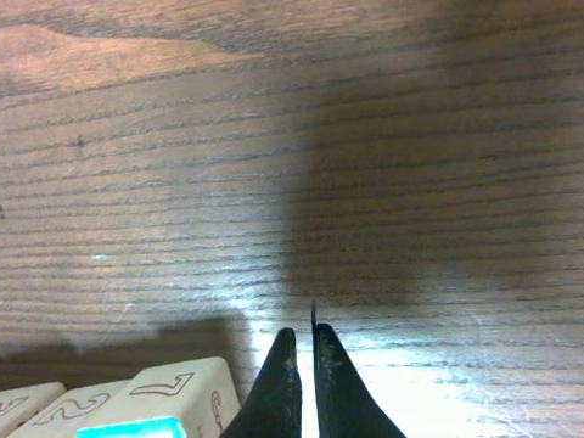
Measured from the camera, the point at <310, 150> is 0.107m away.
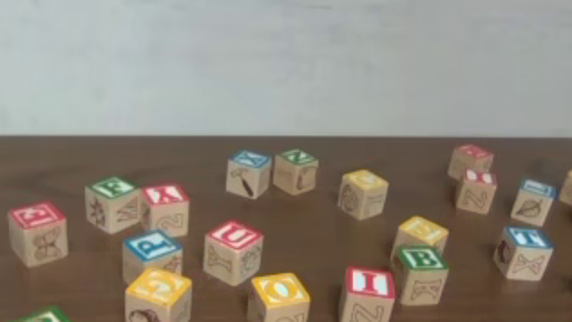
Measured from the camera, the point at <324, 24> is 0.626m away.
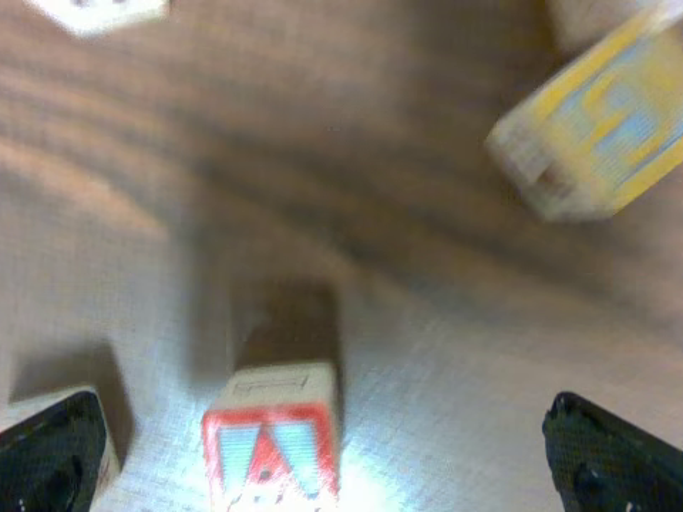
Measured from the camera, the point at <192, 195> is 0.134m away.
